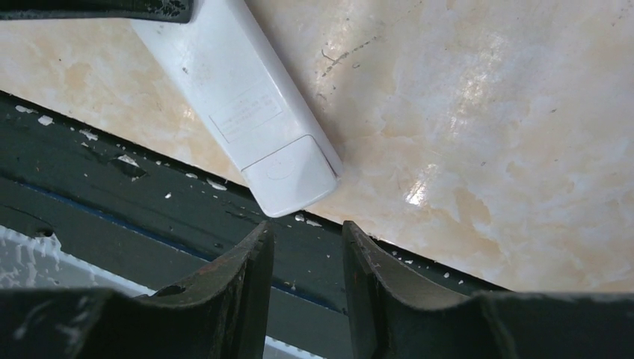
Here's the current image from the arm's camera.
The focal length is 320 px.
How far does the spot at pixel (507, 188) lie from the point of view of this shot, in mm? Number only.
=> 177
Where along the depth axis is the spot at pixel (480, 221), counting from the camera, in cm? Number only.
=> 19
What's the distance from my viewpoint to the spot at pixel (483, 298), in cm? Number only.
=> 3
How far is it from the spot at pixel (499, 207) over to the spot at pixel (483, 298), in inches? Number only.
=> 7
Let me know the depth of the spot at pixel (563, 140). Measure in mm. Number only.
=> 161
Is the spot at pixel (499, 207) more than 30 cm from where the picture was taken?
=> no
